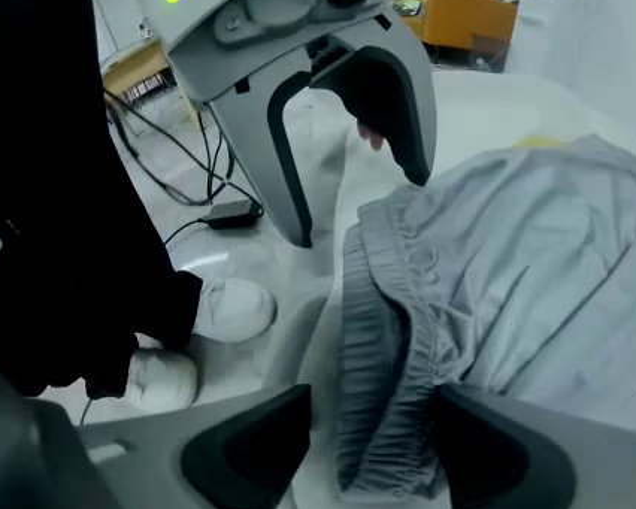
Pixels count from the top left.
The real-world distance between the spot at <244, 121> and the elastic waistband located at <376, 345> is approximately 4.7 inches.
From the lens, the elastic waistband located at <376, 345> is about 3.9 inches away.
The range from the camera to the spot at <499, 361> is 2.9 inches.
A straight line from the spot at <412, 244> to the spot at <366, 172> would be 5.4 inches long.
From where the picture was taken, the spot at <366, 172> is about 9.1 inches away.
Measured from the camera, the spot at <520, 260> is 3.8 inches away.
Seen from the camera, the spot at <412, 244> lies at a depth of 4.8 inches.
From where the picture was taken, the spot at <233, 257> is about 17.7 inches away.
